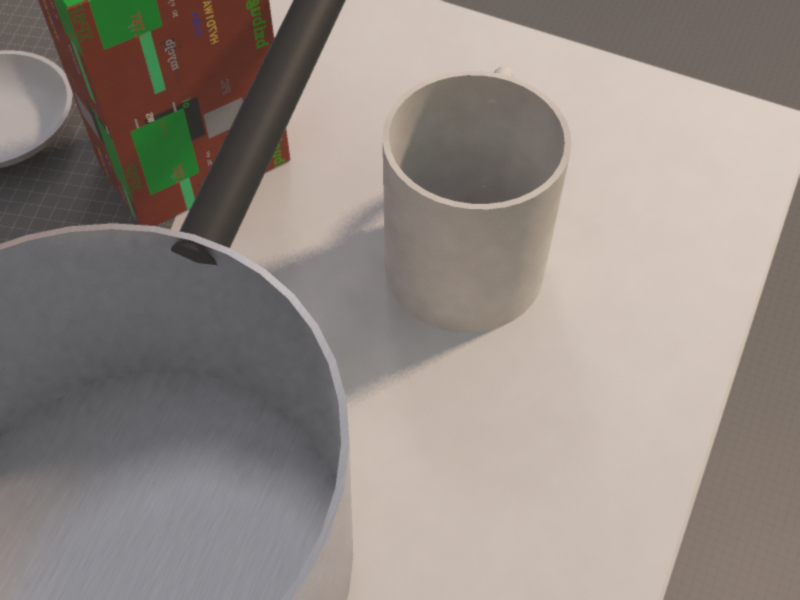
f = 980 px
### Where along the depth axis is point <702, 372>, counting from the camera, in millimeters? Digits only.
496

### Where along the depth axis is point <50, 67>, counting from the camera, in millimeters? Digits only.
590

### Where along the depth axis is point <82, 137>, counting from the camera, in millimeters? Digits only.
587

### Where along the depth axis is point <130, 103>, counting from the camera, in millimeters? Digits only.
475

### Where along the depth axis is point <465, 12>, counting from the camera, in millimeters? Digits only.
651

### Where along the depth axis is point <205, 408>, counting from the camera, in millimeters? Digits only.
479

